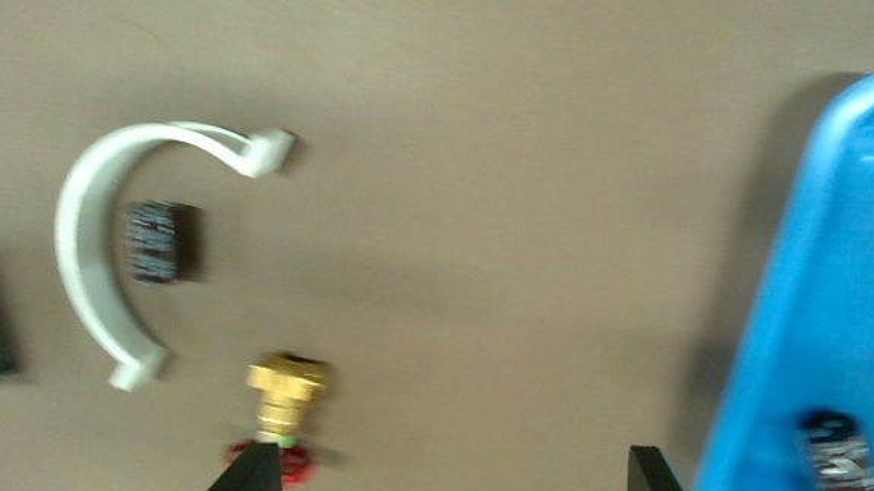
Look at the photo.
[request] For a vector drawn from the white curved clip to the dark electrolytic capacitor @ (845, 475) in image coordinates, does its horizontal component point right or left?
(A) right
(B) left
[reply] A
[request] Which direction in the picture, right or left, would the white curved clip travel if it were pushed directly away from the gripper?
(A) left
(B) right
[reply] A
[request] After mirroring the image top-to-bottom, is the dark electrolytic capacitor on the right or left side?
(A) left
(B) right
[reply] B
